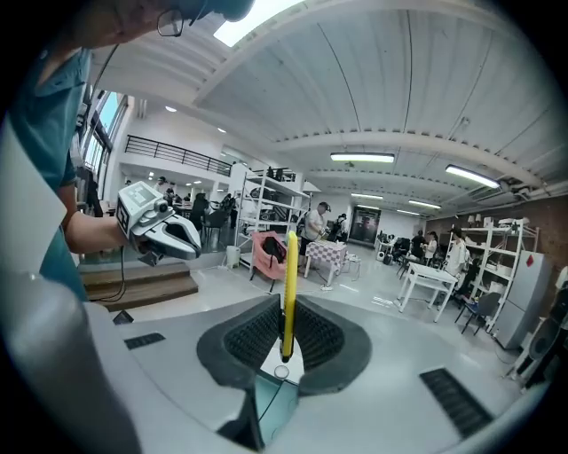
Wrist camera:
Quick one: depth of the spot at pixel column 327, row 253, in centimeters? 263.0 cm
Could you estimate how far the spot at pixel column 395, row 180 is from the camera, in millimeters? 3327 mm
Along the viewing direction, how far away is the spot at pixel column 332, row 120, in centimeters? 190.4 cm
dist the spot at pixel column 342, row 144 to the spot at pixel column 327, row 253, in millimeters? 2231 mm
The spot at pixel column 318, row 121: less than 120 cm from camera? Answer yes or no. no
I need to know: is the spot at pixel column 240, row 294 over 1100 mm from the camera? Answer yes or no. yes
